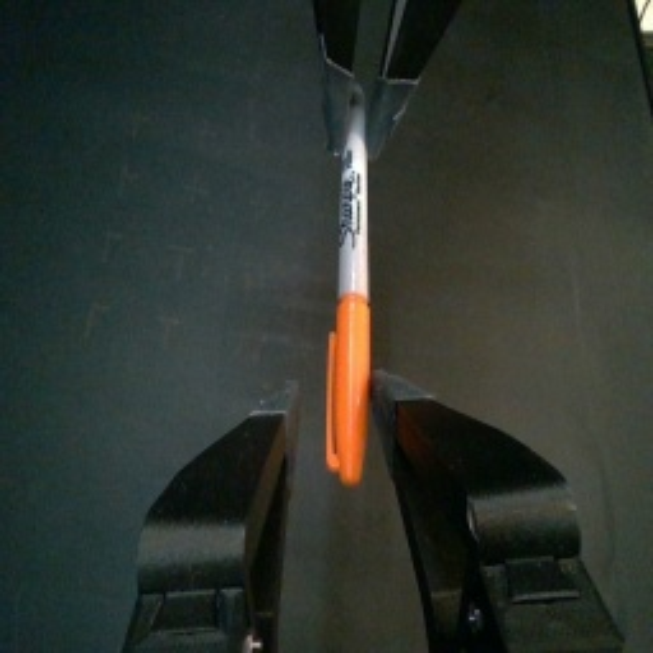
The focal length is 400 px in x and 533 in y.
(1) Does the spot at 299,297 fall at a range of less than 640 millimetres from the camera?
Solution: yes
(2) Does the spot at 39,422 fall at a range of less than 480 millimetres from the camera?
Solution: yes
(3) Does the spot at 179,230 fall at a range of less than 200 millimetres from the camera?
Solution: no
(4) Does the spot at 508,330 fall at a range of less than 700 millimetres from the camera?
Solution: yes
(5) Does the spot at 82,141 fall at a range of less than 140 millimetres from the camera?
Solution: no
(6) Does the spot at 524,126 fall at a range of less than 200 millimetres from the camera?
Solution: no
